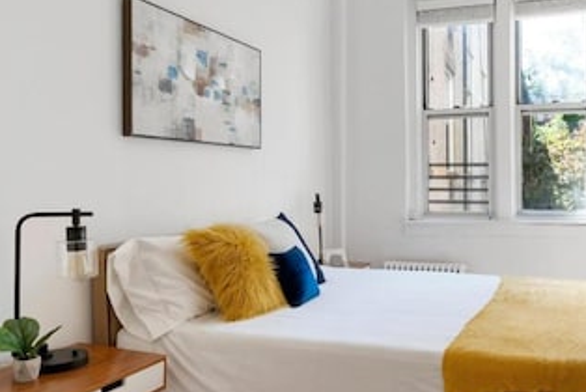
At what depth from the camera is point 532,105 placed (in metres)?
4.40

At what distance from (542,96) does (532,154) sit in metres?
0.42

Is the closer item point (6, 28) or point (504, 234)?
point (6, 28)

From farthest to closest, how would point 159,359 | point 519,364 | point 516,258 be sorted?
point 516,258 > point 159,359 > point 519,364

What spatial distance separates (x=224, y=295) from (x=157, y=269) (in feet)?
0.87

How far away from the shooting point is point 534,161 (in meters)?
4.41

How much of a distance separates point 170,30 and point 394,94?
2294 mm

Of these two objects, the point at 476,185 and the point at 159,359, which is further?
the point at 476,185

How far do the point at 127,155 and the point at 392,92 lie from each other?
2601 millimetres

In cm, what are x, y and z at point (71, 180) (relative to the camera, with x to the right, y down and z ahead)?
(-80, -6, 223)

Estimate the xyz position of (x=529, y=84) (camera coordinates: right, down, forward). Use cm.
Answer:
(170, -80, 442)

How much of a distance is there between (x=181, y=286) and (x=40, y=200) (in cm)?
59

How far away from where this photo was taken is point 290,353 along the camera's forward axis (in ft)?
6.50

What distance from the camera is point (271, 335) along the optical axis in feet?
6.73

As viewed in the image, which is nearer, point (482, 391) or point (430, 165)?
point (482, 391)

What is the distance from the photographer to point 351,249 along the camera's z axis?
473 centimetres

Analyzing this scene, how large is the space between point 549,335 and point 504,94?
2.82 m

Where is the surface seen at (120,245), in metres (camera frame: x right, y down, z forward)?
(-0.65, 0.19, 2.34)

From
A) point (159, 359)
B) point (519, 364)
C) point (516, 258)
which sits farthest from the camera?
point (516, 258)

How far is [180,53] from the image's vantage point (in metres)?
2.78

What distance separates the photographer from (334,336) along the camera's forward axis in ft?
6.60

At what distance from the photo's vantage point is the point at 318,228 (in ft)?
14.4

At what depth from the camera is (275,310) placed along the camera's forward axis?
2411 mm
